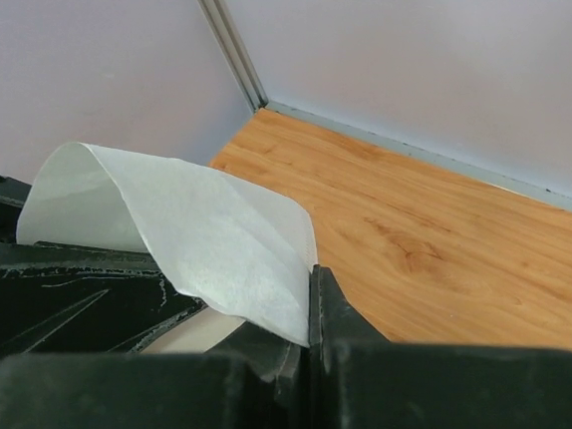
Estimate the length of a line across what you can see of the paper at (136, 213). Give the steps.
Real size ≈ 8.2 cm
Edges: (36, 177), (308, 275)
Size in the image = sqrt((308 - 36)^2 + (275 - 177)^2) = 289 px
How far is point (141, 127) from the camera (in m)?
0.726
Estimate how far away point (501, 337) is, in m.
0.489
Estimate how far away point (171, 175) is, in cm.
11.4
